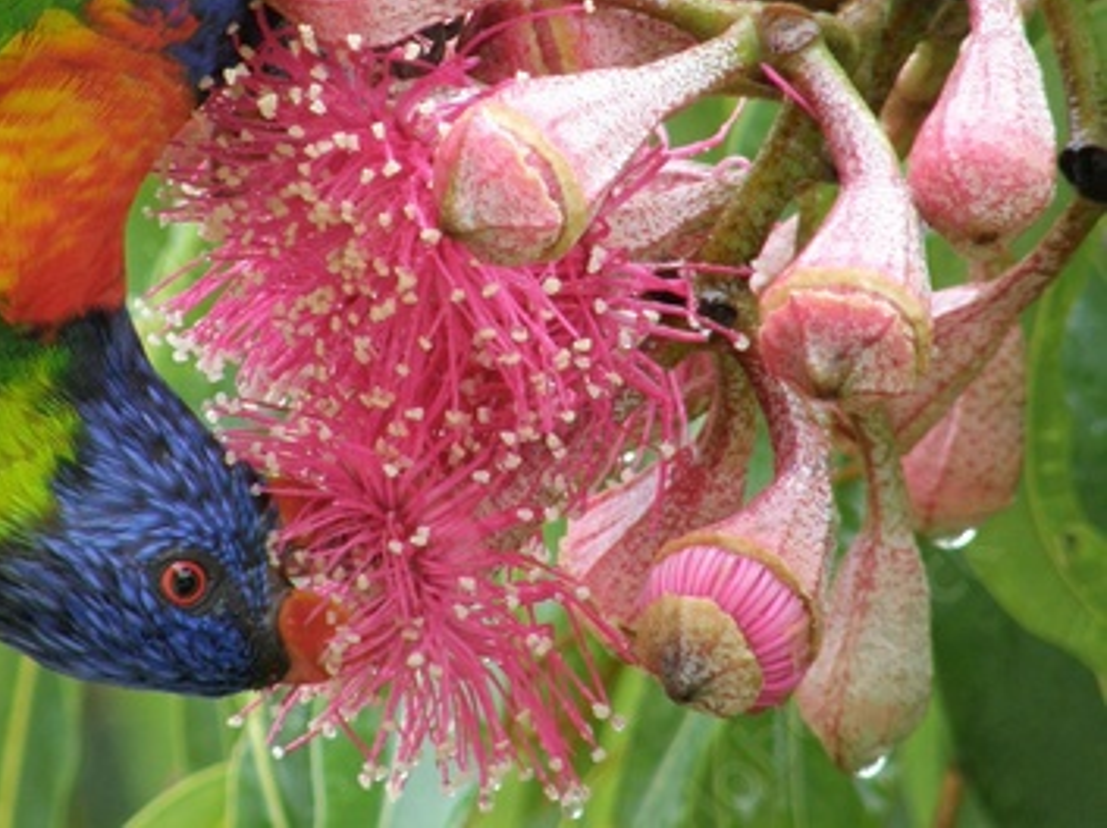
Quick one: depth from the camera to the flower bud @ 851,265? ~14.3 inches
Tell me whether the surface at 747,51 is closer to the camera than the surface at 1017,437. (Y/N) Y
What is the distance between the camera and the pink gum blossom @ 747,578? ~15.1 inches
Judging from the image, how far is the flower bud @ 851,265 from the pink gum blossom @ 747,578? ~1.6 inches
